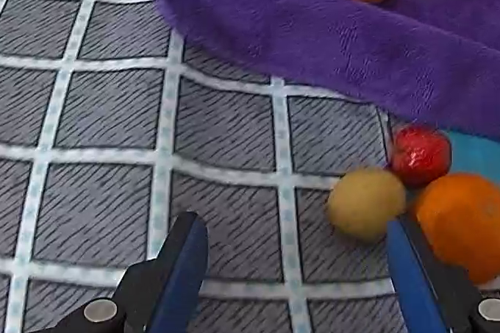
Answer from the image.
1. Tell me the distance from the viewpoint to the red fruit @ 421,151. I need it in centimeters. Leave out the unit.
15.4
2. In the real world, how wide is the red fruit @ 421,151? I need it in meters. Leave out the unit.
0.021
